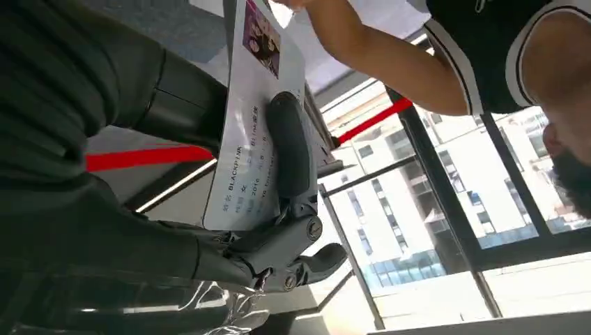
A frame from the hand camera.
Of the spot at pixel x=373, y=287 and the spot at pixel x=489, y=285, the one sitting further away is the spot at pixel x=373, y=287.
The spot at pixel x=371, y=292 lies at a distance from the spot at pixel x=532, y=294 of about 5.2 ft.
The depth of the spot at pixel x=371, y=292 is 11.9 ft.
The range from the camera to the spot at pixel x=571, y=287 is 8.6 ft.
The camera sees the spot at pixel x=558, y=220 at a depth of 8.4 ft.
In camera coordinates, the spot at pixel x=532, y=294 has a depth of 9.0 ft.
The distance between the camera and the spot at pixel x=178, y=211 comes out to 12.5 ft.
